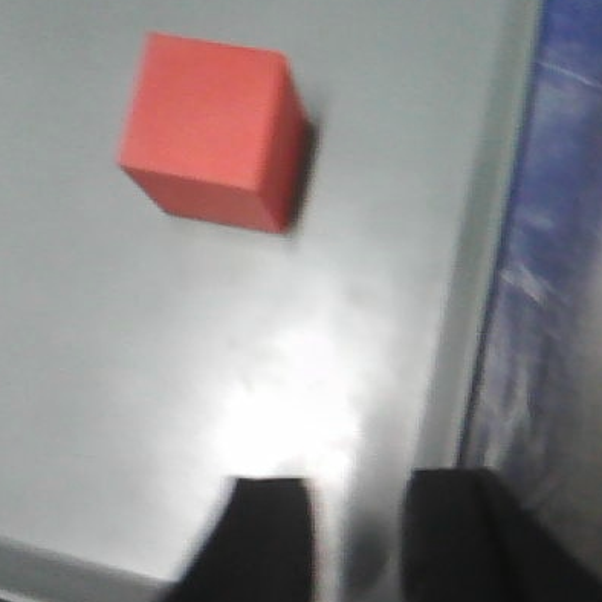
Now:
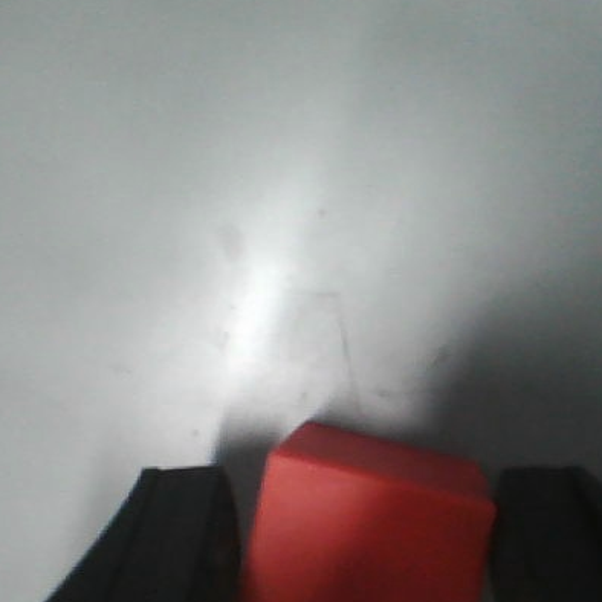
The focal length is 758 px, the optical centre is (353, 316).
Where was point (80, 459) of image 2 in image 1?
[44, 156]
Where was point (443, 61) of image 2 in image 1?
out of view
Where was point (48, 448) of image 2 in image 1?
[23, 150]
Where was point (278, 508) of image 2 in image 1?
[151, 71]
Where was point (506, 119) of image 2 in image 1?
out of view
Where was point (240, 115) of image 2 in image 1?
out of view
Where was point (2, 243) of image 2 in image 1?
out of view
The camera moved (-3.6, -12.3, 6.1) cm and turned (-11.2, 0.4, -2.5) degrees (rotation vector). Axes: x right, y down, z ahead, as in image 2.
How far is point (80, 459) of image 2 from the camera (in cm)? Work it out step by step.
Same point in image 1: (44, 156)
Lens distortion: small
Without the rotation = (44, 156) rotated by (11.2, -0.4, 2.5) degrees = (28, -23)
Shift in y = -23 − 459 = -482 px
Pixels from centre = -23 − 316 = -339 px
Depth = (focal length × move down − pixels from centre × move ahead) / shift = (758 × (-12.3) − (-339) × 6.1) / (-482) = (-9323.4 − (-2067.9)) / (-482) = -7255.5 / (-482) = 15.1 cm
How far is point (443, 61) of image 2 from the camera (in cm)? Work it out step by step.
Same point in image 1: out of view, so can't triangulate
Estimated depth ≈ 14.7 cm
